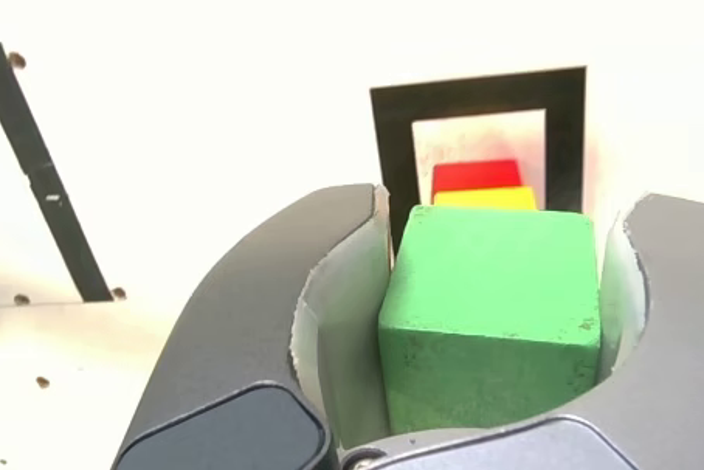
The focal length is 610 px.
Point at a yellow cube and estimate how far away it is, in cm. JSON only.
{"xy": [509, 196], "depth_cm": 25.4}
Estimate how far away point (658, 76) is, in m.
0.266
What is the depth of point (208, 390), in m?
0.076
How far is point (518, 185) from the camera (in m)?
0.276
